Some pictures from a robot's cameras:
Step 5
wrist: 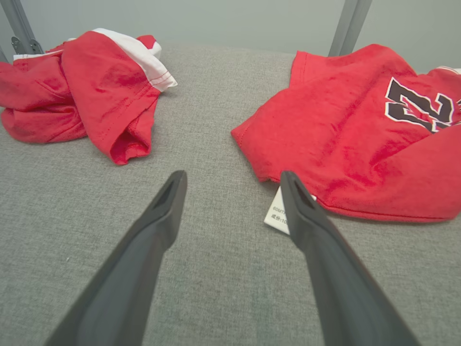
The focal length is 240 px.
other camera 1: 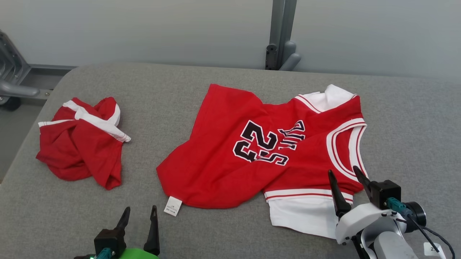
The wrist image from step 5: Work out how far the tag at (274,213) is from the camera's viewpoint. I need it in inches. I'd say 6.4 inches.
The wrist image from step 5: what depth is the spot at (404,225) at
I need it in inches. 6.7 inches or so.
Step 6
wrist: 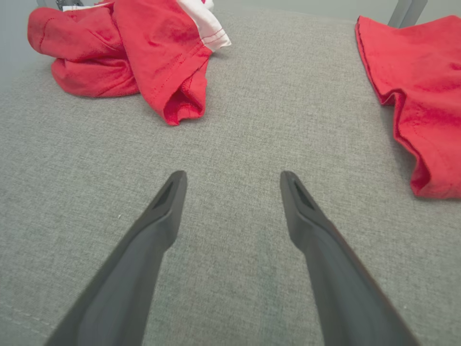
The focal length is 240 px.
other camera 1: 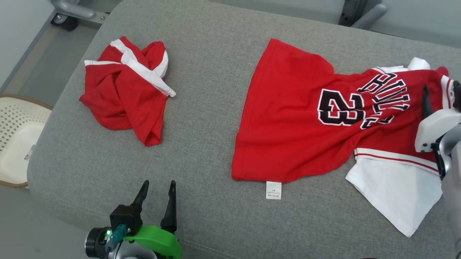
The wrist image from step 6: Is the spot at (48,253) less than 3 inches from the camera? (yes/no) No.
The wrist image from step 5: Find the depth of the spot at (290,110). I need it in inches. About 8.4 inches from the camera.
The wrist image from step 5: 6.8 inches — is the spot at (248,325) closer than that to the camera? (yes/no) Yes.
